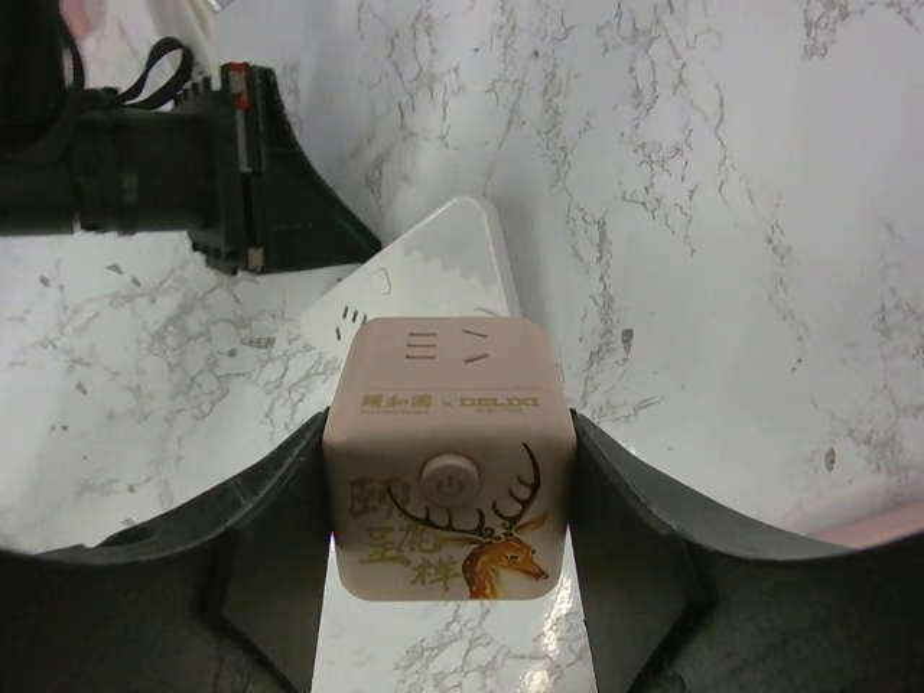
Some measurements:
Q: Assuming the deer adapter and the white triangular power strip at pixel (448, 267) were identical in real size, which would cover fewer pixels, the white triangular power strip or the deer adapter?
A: the white triangular power strip
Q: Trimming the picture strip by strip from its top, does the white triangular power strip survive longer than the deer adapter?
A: no
